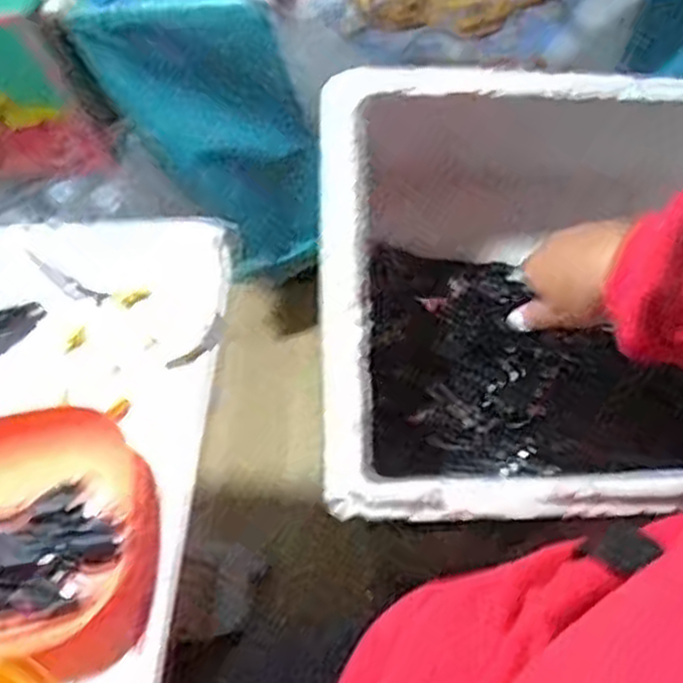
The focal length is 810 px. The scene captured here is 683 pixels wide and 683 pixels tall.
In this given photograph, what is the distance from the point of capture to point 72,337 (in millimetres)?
566

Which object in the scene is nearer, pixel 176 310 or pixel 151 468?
pixel 151 468

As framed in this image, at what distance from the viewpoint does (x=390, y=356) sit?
26.54 inches

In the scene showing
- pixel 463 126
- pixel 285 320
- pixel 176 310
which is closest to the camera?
pixel 176 310

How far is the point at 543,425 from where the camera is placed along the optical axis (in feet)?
2.156

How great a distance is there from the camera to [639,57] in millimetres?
718

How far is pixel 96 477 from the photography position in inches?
19.63

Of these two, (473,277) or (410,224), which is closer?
(473,277)

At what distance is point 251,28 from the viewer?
71.6 cm

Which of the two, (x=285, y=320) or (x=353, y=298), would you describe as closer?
(x=353, y=298)

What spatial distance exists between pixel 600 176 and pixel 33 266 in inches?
22.46

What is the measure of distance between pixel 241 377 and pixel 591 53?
609 millimetres

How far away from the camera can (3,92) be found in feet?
2.999

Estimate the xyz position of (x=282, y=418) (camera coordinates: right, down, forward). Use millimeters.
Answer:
(-75, 100, 1095)

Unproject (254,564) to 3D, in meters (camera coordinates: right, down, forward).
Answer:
(-0.098, 0.257, 0.980)

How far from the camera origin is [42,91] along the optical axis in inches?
35.61

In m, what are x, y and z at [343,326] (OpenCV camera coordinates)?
(0.002, -0.011, 0.604)

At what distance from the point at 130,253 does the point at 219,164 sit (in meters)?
0.304

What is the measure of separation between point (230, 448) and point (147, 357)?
1.833ft

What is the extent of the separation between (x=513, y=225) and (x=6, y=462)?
0.596 metres

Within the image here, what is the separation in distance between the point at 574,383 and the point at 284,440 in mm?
526

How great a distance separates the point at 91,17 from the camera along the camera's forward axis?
0.722 metres

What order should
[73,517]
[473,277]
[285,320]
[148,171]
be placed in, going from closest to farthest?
[73,517] → [473,277] → [148,171] → [285,320]
